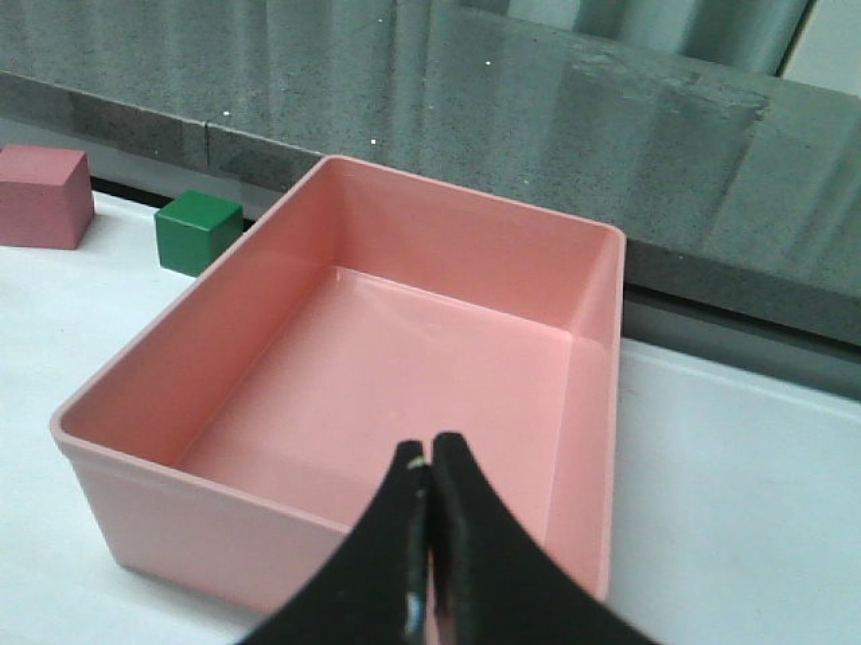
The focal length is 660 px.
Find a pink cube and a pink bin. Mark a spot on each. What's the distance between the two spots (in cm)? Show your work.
Pink cube: pixel (46, 194), depth ≈ 51.0 cm
Pink bin: pixel (396, 305), depth ≈ 53.8 cm
Offset in the image plane ≈ 27.8 cm
Depth offset = 53.8 - 51.0 = 2.8 cm
Distance = sqrt(offset in the image plane^2 + depth offset^2) = sqrt(27.8^2 + 2.8^2) = 27.9 cm
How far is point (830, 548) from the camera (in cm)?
41.6
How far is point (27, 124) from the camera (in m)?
0.59
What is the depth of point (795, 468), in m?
0.47
